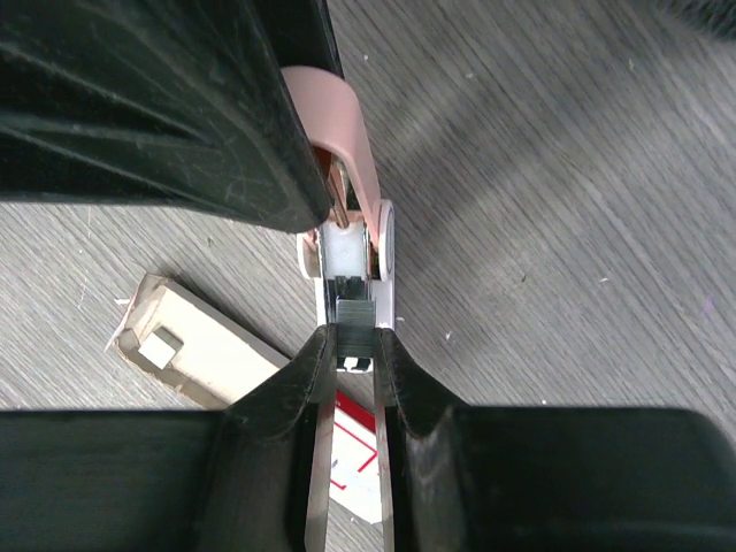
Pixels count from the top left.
What's the camera depth reading for the spot at (681, 196)?
Answer:
about 139 millimetres
depth from camera for the spot at (247, 159)
Answer:
about 70 millimetres
How far into the scene is the spot at (396, 426), counting from the camera?
Answer:
about 69 millimetres
depth check: the spot at (490, 342) beyond the spot at (390, 453)? Reply YES or NO.
Answer:
YES
